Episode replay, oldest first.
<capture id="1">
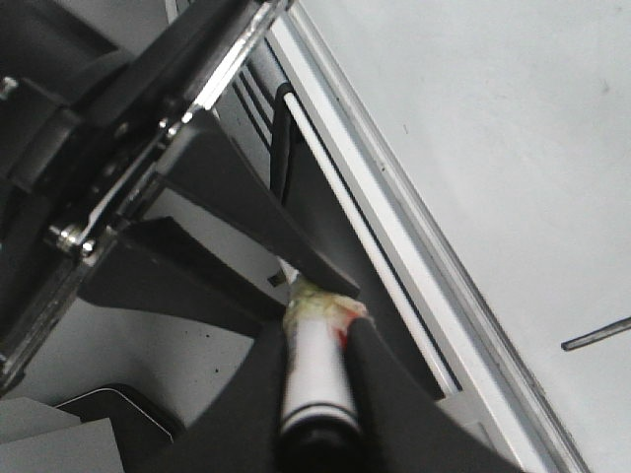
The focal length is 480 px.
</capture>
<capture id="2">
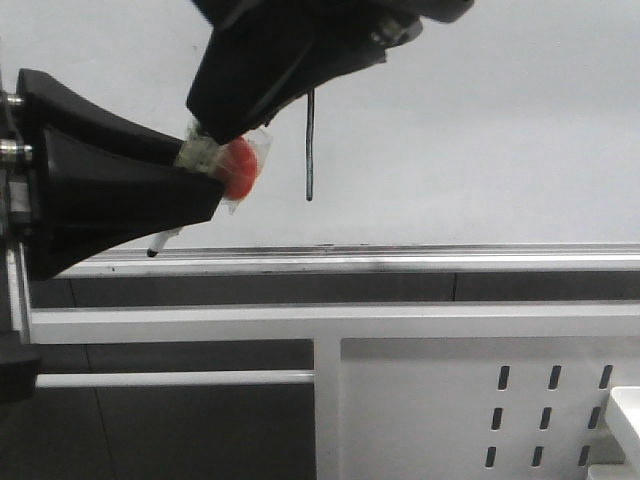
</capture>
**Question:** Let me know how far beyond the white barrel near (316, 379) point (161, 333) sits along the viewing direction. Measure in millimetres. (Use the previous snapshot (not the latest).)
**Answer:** About 957 millimeters.

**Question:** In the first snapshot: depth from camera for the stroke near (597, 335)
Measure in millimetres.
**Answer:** About 189 millimeters.

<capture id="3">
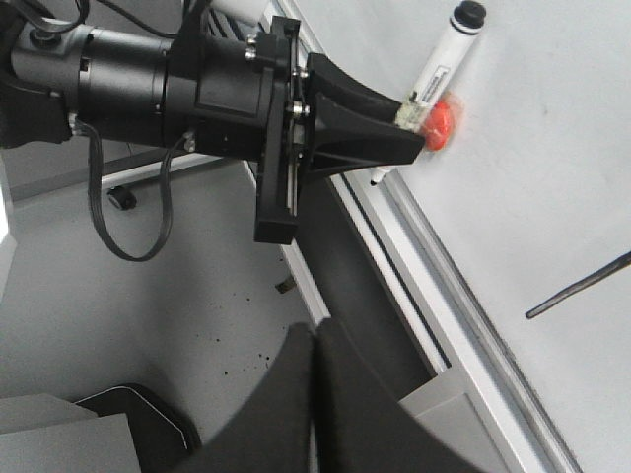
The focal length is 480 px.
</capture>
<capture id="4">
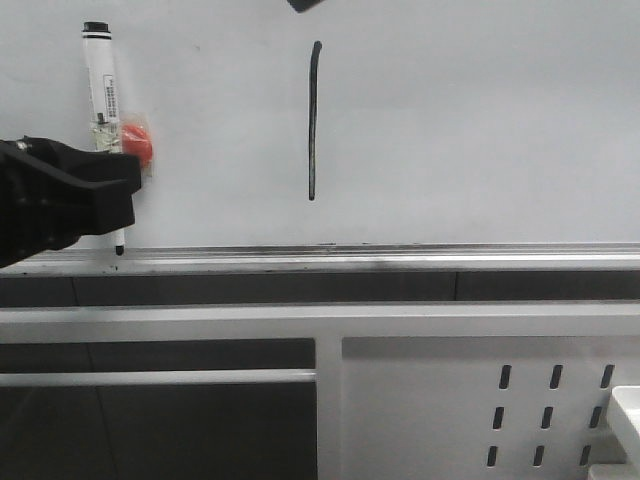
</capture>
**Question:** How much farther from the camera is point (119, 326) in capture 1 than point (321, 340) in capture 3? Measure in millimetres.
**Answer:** 943 millimeters.

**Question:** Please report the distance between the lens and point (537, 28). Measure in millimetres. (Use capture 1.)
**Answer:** About 167 millimeters.

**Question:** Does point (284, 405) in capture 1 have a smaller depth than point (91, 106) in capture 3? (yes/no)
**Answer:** Yes.

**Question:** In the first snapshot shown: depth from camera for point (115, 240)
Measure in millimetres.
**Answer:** About 127 millimeters.

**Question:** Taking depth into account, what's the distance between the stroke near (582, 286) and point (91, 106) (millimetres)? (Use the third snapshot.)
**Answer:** About 241 millimeters.

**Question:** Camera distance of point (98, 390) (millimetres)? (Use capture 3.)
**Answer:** About 1011 millimeters.

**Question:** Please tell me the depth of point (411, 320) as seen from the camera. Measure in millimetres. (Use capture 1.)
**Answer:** About 347 millimeters.

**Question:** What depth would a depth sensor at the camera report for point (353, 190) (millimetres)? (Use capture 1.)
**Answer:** About 353 millimeters.

